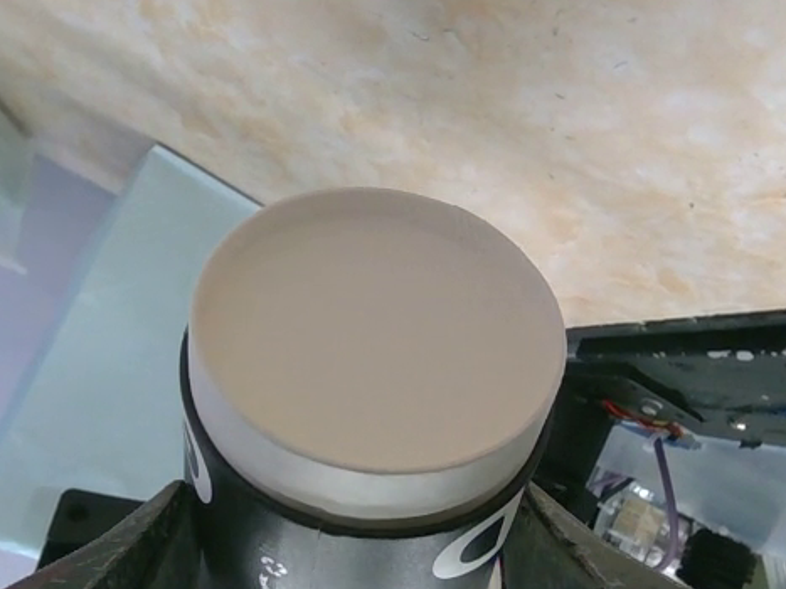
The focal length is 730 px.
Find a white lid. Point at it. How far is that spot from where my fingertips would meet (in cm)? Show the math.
Where the fingertips would meet: at (358, 484), depth ≈ 14.9 cm
White lid: at (379, 328), depth ≈ 11.4 cm
Ahead = object depth − fingertip depth = 11.4 − 14.9 = -3.5 cm
Right of the fingertips ≈ 0.4 cm
Down from the fingertips ≈ -2.9 cm
Straight-line distance = √(ahead² + right² + down²) = √((-3.5)² + 0.4² + (-2.9)²) = 4.6 cm
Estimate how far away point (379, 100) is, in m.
0.275
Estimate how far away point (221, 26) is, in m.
0.276
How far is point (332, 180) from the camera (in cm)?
38.5
